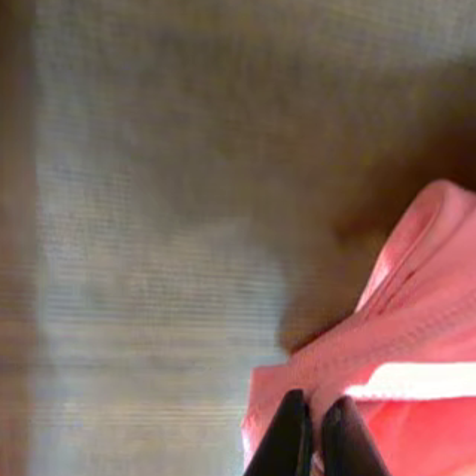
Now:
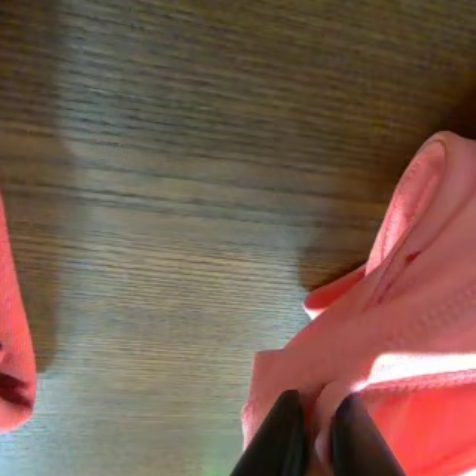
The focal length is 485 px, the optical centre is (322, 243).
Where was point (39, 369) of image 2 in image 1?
out of view
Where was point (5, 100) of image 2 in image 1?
out of view
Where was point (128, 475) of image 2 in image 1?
out of view
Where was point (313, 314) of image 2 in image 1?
hidden
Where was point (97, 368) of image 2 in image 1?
out of view
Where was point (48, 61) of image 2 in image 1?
[27, 267]
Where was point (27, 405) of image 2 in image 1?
out of view
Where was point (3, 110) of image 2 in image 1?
out of view
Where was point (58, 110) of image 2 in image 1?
[34, 301]
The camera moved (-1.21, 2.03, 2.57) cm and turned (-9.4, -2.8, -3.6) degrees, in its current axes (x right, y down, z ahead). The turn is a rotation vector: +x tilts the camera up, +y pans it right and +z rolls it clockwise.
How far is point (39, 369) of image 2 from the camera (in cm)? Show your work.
In image 1: out of view, so can't triangulate
Estimated depth: about 17.3 cm
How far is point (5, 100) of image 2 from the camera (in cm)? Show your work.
In image 1: out of view, so can't triangulate
Estimated depth: about 10.9 cm
